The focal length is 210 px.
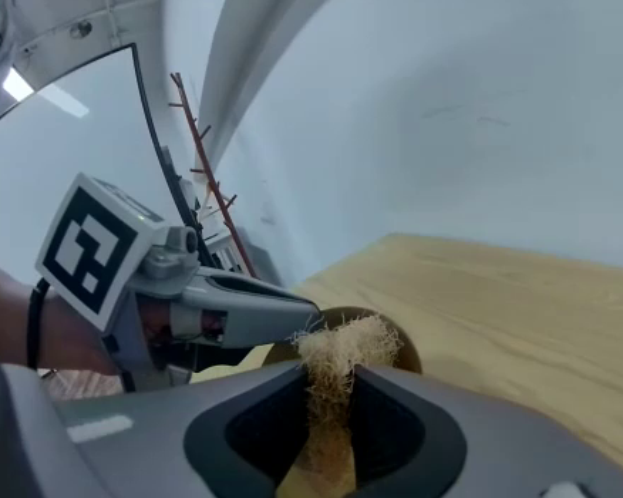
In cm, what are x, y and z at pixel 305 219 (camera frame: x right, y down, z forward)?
(-2.7, -11.9, 86.9)

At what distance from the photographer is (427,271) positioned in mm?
306

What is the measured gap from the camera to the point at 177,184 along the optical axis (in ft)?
2.273

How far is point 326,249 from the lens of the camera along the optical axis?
0.829 m

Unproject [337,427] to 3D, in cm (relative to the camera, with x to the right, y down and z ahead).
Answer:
(1.2, 9.0, 8.8)

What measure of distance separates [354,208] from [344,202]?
0.142ft

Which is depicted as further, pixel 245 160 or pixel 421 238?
pixel 245 160

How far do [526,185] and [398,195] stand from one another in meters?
0.251

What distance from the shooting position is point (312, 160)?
646 millimetres

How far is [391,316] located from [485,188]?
0.258 meters

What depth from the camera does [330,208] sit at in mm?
679

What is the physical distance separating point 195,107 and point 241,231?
53.43 inches

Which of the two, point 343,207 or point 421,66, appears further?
point 343,207

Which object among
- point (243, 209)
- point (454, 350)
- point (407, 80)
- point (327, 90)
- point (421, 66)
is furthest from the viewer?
point (243, 209)

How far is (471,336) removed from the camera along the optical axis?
0.581 ft

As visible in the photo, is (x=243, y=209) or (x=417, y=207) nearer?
(x=417, y=207)

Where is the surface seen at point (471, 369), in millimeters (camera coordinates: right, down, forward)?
(143, 109, 147)

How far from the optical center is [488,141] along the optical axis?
242 millimetres

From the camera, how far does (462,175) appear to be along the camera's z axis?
0.988ft

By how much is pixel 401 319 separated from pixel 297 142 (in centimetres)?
62.6

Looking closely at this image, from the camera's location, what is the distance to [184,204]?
0.712 meters

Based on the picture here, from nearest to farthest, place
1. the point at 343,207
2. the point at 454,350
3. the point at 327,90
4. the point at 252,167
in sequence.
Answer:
1. the point at 454,350
2. the point at 327,90
3. the point at 343,207
4. the point at 252,167

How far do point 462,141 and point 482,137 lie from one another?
0.111 feet
